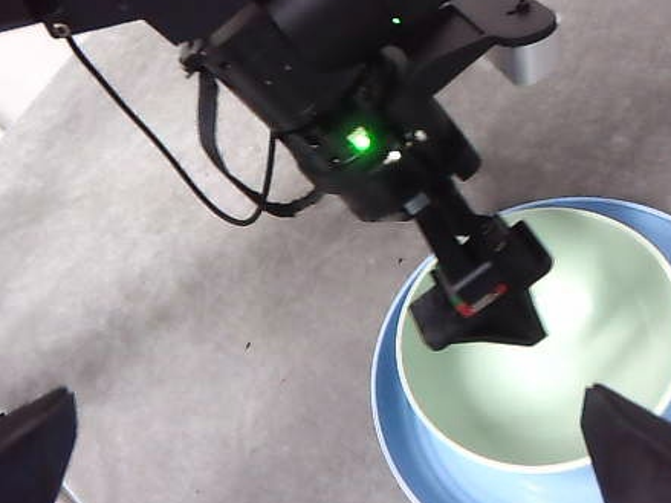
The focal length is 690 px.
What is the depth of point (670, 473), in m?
0.10
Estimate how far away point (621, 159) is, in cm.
42.0
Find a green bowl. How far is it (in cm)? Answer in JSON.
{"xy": [505, 404], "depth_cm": 37.7}
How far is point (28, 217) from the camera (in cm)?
68.8
